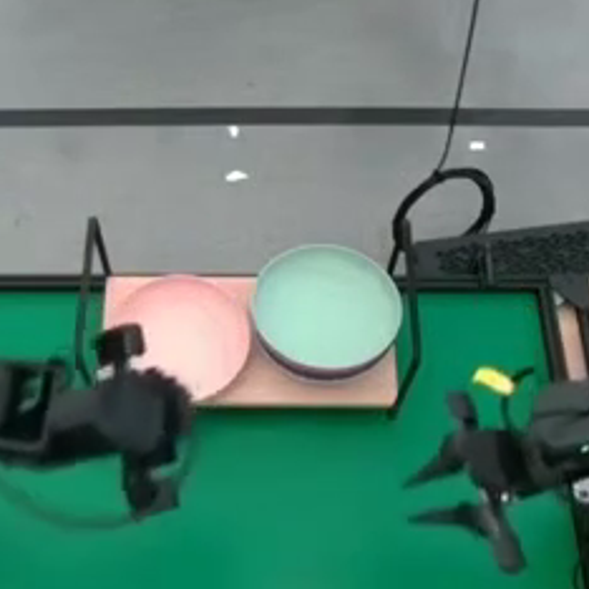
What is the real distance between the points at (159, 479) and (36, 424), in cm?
15.3
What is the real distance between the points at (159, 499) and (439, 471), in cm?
28.1
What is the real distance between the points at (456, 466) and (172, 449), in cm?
28.6
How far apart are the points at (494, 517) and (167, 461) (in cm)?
31.6
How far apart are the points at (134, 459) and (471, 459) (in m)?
0.311
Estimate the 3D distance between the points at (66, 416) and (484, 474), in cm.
36.2
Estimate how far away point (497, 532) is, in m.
0.731
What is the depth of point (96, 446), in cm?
63.7
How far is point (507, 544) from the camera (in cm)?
72.4
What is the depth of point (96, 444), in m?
0.633
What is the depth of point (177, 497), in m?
0.759
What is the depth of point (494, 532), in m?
0.732
